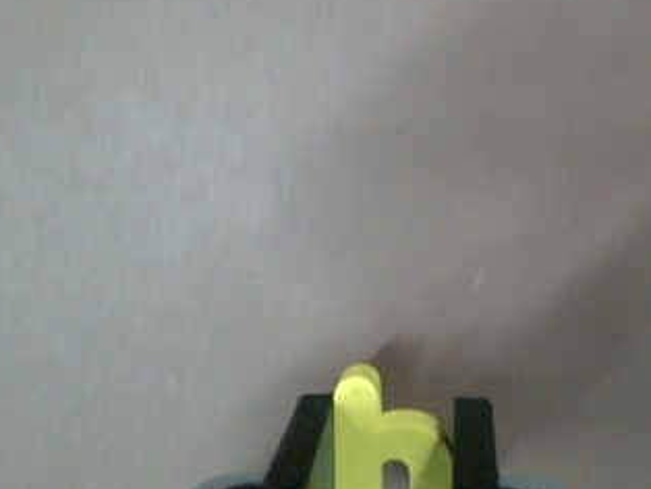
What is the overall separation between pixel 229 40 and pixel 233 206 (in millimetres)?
36

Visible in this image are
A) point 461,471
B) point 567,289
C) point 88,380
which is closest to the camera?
point 461,471

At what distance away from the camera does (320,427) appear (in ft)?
0.50

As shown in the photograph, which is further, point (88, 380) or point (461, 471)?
point (88, 380)

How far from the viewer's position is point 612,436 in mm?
176

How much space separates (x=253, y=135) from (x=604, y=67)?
0.08 m

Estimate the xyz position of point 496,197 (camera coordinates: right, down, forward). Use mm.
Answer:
(37, -10, 172)

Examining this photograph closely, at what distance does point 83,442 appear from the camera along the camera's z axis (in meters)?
0.20

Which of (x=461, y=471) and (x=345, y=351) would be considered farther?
(x=345, y=351)

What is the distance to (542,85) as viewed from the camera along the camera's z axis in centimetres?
16.7

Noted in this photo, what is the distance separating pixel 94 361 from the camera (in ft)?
0.63

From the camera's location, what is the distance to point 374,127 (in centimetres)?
17.4

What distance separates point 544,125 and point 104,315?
106mm

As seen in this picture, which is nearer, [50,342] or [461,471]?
[461,471]

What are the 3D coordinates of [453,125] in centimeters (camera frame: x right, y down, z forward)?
(2.8, -2.6, 17.1)

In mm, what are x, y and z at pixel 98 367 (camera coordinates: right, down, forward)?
(-50, 27, 193)

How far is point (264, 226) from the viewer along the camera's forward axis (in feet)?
0.60

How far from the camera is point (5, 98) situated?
0.19 metres

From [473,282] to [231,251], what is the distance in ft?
0.18

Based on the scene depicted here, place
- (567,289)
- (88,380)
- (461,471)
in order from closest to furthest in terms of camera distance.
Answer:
(461,471)
(567,289)
(88,380)

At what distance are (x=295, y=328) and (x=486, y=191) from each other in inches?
2.05

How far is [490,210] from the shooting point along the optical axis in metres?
0.17

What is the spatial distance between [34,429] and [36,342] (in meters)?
0.02
